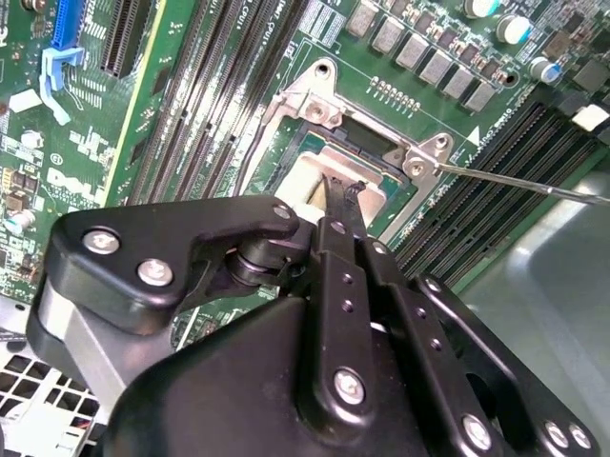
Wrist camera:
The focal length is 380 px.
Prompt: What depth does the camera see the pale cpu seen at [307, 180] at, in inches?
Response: About 6.2 in.

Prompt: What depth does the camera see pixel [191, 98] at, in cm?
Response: About 14.4 cm.

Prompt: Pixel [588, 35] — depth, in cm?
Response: About 13.0 cm.

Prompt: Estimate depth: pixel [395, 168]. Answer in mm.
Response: About 157 mm.

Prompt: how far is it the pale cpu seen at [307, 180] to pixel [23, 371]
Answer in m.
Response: About 0.232 m.

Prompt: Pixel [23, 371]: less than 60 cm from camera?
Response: Yep.

